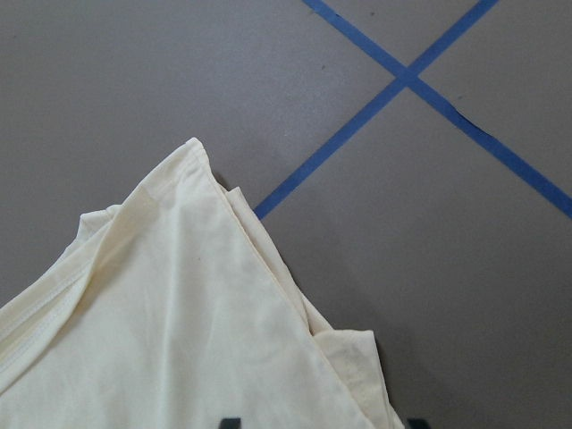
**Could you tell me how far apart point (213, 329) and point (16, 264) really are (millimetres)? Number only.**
192

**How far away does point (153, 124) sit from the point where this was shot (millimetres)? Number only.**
338

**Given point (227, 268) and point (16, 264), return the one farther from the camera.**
point (16, 264)

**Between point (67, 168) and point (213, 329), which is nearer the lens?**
point (213, 329)

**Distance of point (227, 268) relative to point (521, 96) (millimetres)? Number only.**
221

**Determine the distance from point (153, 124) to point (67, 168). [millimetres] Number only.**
84

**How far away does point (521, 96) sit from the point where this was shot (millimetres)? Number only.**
266

